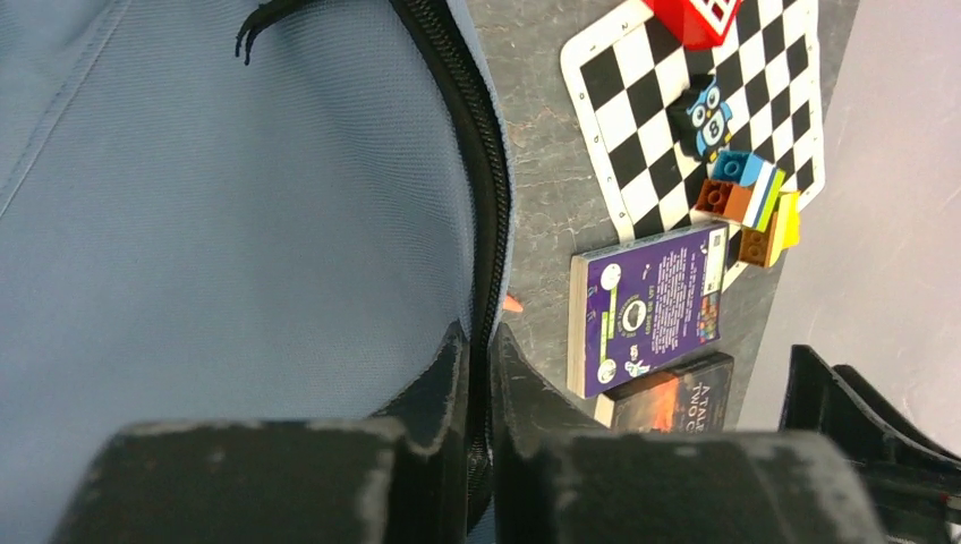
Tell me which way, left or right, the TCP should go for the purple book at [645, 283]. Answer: Right
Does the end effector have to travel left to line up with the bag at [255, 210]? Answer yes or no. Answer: Yes
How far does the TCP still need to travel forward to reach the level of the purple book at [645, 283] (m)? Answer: 0.193 m
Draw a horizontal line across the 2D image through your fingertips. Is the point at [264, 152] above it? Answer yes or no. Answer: Yes
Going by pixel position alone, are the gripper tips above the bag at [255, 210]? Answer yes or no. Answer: No
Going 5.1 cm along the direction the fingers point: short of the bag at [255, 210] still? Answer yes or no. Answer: Yes
